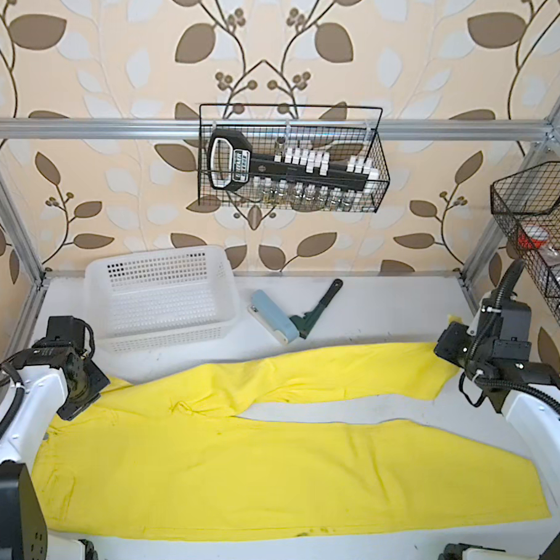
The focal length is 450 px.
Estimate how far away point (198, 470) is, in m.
0.901
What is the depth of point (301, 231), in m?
1.156
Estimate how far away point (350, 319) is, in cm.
113.6
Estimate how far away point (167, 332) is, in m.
1.012
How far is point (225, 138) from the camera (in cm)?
82.6
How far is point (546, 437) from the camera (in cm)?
50.8
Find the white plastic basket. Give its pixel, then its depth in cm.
(142, 298), 118.0 cm
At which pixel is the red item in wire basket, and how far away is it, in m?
(536, 236), 0.822 m
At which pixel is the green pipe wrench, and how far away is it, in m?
(305, 322), 1.115 m
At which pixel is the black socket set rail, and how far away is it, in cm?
(232, 162), 86.5 cm
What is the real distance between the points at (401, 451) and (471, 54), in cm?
76.8
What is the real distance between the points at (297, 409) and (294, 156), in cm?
50.8
